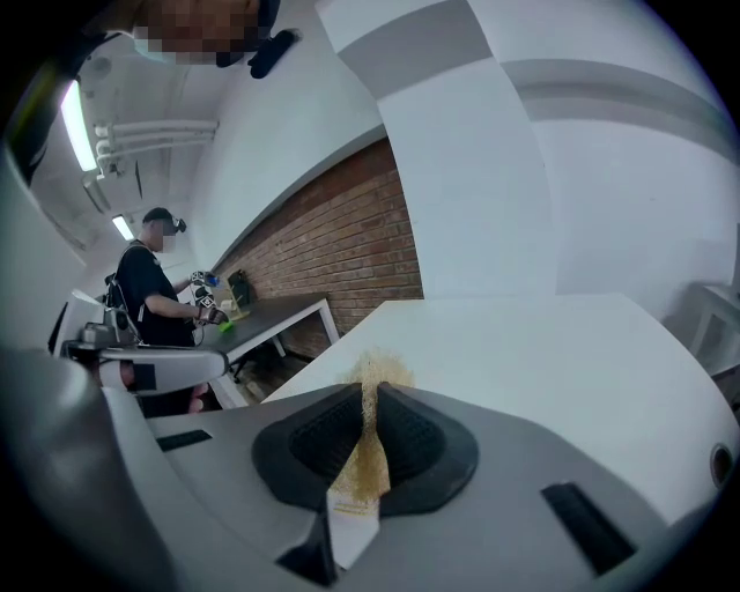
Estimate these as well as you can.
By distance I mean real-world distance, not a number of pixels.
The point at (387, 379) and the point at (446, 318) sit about 0.364m from each other.
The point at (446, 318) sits 0.424m from the camera.
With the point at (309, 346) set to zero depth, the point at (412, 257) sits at -0.812m.
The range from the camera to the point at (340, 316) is 1.148m.
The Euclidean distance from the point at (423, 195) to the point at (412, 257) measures 0.309m.
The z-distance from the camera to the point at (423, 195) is 0.461m.
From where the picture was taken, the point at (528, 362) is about 0.216m away.
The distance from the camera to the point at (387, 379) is 0.110m.
